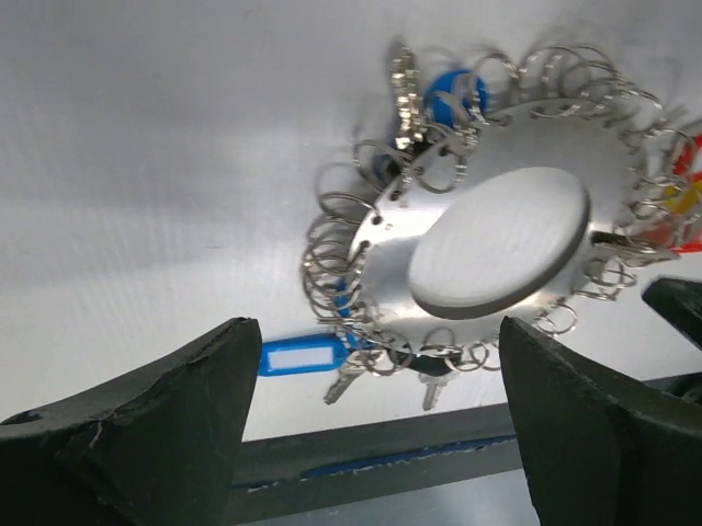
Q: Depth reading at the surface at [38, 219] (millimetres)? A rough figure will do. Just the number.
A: 156
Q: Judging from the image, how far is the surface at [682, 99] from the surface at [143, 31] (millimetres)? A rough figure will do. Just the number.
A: 189
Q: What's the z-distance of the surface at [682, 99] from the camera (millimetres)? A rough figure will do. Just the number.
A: 176
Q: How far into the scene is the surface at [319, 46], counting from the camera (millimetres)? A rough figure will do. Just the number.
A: 137
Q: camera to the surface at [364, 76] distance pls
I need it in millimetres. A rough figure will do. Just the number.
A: 145
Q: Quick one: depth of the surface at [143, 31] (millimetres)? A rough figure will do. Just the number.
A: 126
